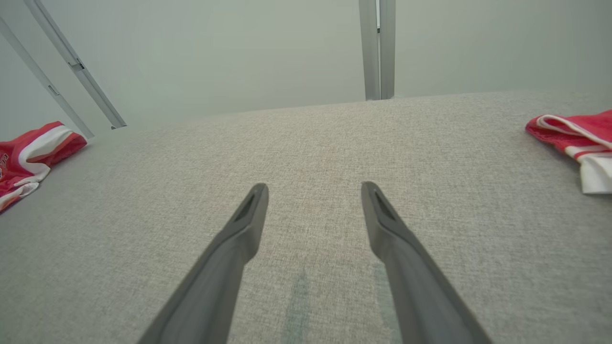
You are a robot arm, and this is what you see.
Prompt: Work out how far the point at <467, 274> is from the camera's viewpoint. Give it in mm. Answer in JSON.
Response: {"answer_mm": 124}

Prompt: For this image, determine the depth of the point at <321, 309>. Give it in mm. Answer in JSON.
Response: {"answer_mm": 127}

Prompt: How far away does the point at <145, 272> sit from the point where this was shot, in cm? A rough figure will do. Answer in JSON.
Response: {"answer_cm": 17}

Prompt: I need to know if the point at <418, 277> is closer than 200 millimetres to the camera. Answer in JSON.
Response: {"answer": true}

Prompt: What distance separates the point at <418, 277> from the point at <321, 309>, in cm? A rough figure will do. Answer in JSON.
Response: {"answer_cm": 8}

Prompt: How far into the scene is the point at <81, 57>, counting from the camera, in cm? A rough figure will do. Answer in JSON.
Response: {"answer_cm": 80}

